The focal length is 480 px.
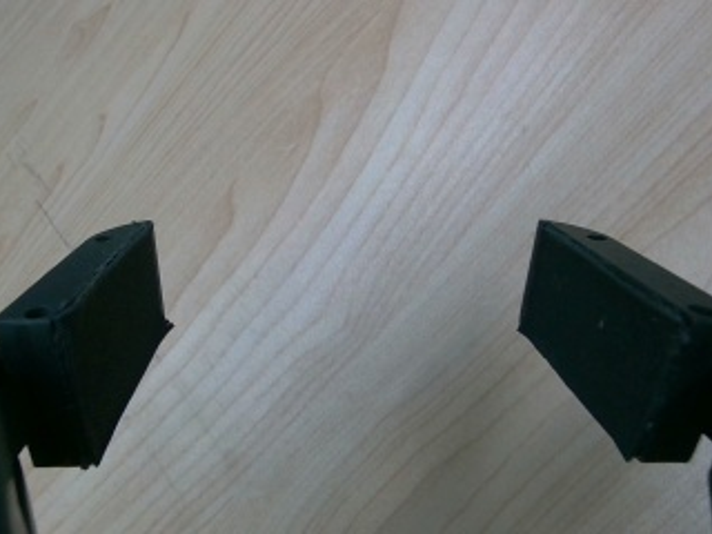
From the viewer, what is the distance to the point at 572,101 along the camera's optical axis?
0.154 m

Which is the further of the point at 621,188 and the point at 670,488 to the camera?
the point at 621,188

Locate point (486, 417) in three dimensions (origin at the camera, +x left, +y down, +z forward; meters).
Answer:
(-0.035, 0.041, 0.135)

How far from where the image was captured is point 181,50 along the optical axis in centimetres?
22.1

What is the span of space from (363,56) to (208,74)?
0.074 metres

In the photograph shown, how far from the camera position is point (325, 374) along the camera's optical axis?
0.152 m

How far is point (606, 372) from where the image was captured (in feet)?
0.272

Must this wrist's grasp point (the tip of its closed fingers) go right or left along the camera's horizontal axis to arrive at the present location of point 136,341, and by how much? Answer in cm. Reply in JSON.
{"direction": "left", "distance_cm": 4.1}

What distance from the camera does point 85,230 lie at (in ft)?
0.676

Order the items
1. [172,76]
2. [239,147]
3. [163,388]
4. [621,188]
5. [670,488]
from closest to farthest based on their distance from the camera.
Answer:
1. [670,488]
2. [621,188]
3. [163,388]
4. [239,147]
5. [172,76]

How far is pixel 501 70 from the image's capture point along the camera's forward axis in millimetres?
165

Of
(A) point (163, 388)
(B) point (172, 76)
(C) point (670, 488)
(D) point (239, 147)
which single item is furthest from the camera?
(B) point (172, 76)

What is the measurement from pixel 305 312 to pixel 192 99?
0.382 feet

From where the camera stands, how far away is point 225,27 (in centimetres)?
21.5

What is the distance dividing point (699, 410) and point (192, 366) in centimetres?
14.4

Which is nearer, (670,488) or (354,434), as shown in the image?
(670,488)

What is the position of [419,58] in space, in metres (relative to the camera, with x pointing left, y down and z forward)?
(-0.023, -0.075, 0.177)

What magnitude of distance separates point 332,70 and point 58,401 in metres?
0.159

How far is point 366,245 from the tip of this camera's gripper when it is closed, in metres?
0.050

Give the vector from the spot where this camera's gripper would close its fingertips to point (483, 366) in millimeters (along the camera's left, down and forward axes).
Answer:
(-35, 21, 26)

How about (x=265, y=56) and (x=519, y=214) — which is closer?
(x=519, y=214)

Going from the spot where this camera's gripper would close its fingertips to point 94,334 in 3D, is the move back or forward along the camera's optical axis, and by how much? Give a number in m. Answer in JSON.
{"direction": "back", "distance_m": 0.041}

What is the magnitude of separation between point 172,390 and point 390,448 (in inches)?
3.17

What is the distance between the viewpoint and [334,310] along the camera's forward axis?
157 mm

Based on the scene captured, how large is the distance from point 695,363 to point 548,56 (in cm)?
12.3

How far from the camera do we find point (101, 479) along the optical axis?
16.5 cm

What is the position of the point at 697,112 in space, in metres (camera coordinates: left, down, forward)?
(-0.095, -0.043, 0.143)
